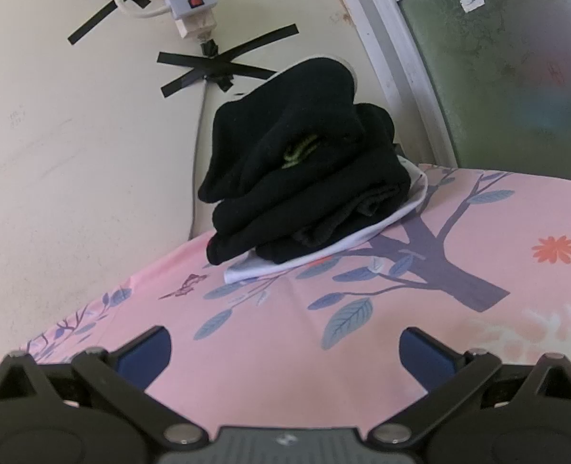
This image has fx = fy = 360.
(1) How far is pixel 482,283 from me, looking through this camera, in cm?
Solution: ~18.4 centimetres
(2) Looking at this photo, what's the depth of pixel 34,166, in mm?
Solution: ~444 millimetres
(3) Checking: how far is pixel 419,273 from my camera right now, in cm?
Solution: ~22.6 centimetres
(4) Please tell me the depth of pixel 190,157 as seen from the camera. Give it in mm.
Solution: ~517 millimetres
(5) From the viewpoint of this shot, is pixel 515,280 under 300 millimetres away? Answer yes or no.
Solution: Yes
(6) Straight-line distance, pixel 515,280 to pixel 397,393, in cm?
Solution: ~9.8 centimetres
